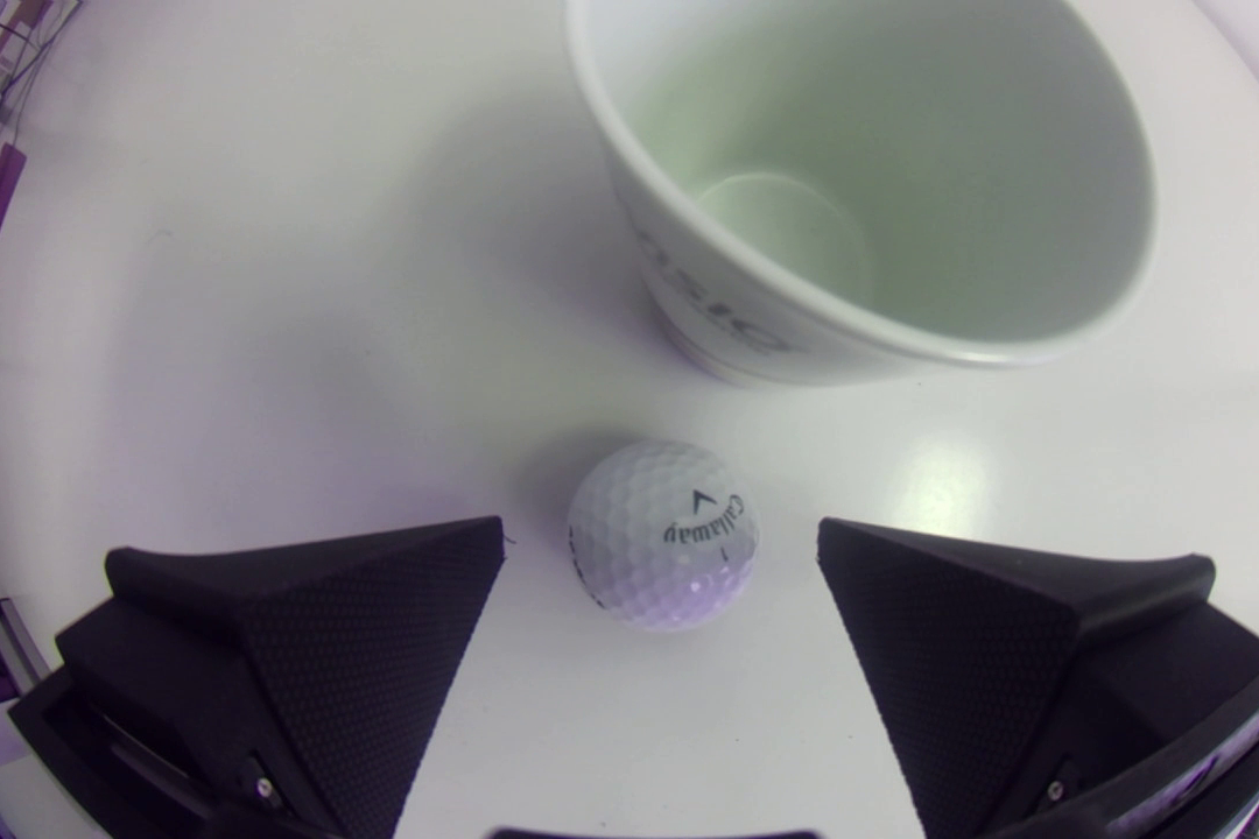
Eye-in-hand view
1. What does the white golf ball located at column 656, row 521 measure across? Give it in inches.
1.5
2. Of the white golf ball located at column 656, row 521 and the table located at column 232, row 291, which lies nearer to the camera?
white golf ball
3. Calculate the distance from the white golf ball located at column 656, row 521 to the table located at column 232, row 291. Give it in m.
0.172
